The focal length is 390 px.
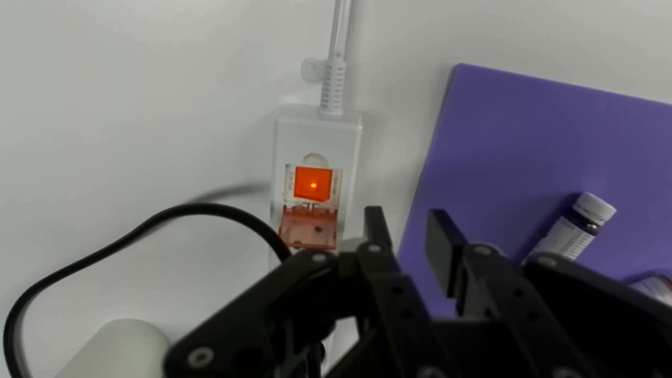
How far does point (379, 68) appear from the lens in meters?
0.235

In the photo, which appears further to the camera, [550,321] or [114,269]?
[114,269]

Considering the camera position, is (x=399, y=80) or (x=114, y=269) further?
(x=114, y=269)

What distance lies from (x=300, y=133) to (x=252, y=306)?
5.28 inches

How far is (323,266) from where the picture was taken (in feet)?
0.380

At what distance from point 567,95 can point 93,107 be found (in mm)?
299

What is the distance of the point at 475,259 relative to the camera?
12.2cm

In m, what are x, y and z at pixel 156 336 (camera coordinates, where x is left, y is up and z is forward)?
(0.148, -0.118, 0.313)

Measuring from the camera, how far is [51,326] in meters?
0.314

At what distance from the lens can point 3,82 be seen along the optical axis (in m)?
0.235

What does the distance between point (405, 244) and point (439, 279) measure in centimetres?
13.6

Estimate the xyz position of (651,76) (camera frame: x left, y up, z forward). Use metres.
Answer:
(-0.195, 0.071, 0.240)

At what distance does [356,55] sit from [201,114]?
0.104m

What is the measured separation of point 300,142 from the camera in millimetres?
217

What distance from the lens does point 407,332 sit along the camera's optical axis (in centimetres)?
8.2

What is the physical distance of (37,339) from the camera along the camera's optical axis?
0.320m

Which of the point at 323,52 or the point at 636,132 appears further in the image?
the point at 636,132

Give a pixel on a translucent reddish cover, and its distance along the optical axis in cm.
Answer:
(309,230), 23.2 cm
